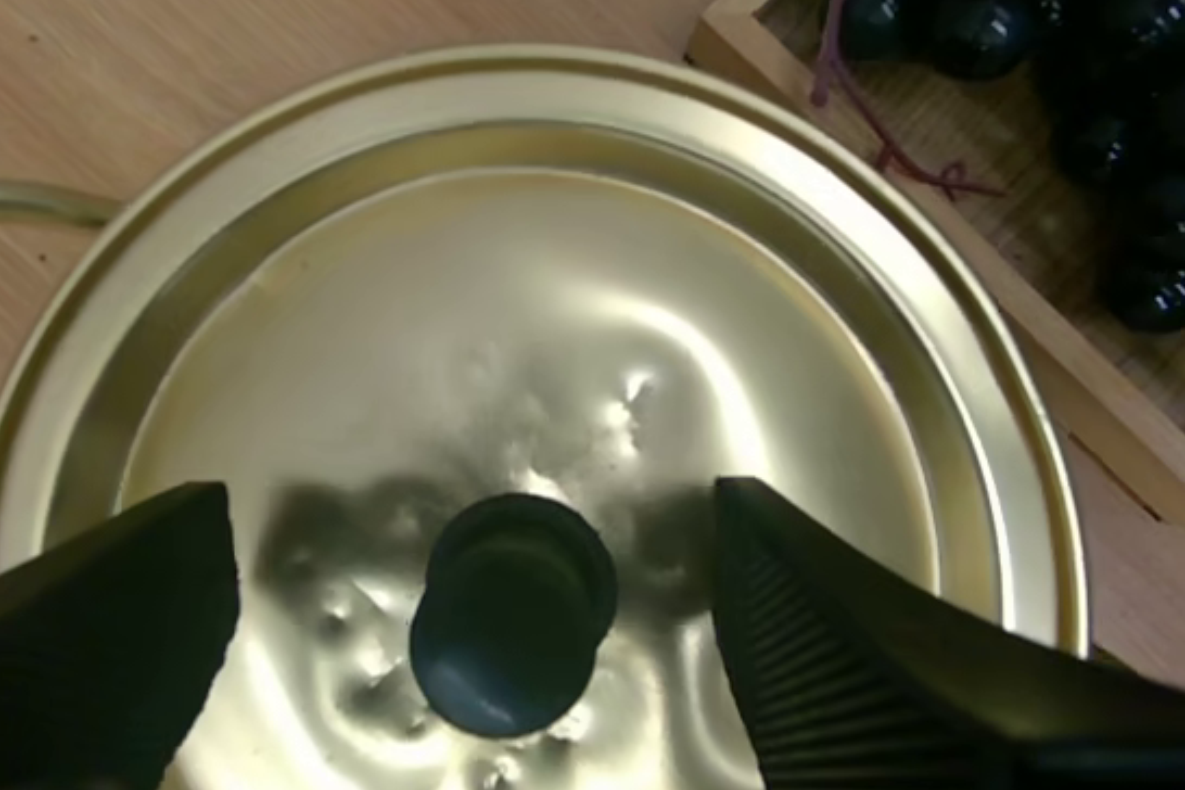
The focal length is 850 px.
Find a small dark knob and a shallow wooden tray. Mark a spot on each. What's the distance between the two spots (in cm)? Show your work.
Small dark knob: pixel (515, 615), depth: about 10.1 cm
Shallow wooden tray: pixel (1147, 409), depth: about 17.7 cm
Difference in the image plane: about 13.1 cm
Depth difference = 17.7 - 10.1 = 7.6 cm
Straight-line distance = sqrt(difference in the image plane^2 + depth difference^2) = sqrt(13.1^2 + 7.6^2) = 15.1 cm
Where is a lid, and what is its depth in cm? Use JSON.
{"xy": [587, 281], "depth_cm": 13.4}
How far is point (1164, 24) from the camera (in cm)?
15.0
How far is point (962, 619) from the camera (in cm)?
7.4
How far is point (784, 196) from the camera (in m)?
0.134
